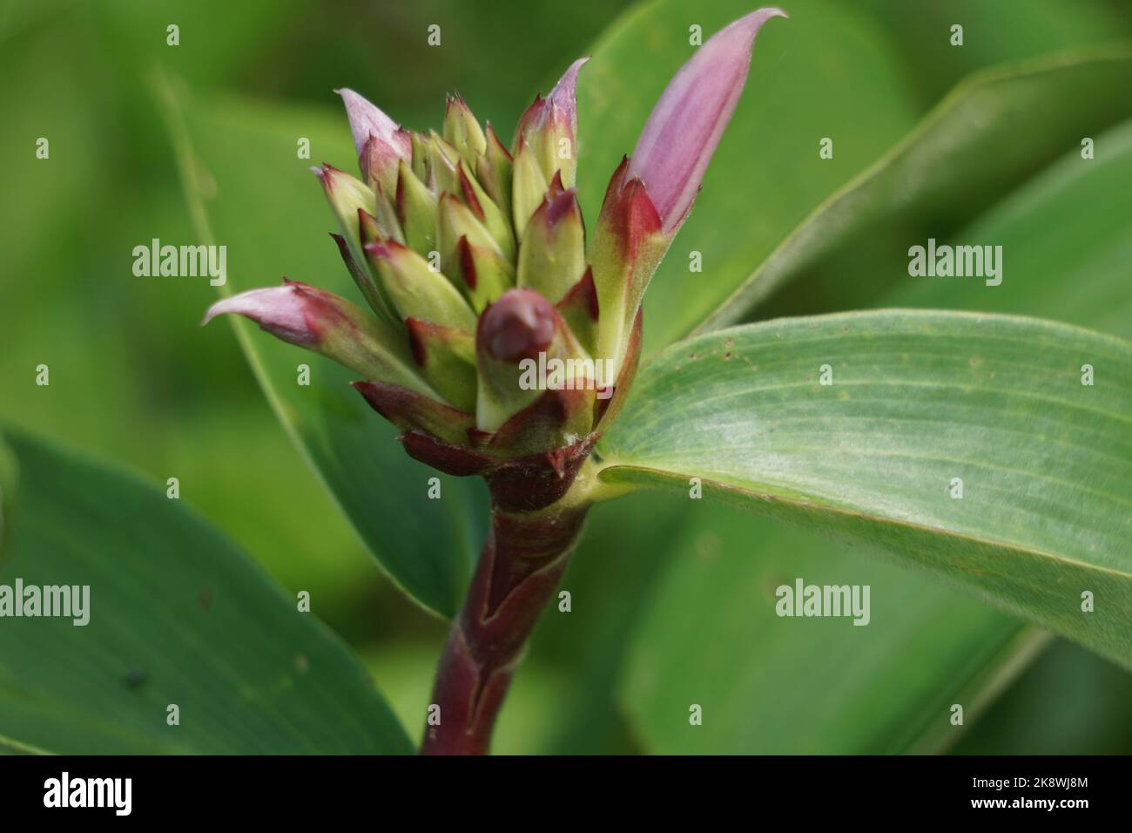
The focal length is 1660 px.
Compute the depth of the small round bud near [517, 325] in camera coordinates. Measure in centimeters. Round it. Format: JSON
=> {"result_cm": 21}
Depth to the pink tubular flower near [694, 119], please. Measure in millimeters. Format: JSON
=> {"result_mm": 224}
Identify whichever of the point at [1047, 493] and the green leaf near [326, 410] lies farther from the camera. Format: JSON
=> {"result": "green leaf near [326, 410]"}
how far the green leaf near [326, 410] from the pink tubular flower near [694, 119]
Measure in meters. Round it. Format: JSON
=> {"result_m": 0.10}
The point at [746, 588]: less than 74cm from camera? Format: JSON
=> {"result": true}
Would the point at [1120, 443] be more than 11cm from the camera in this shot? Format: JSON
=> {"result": true}
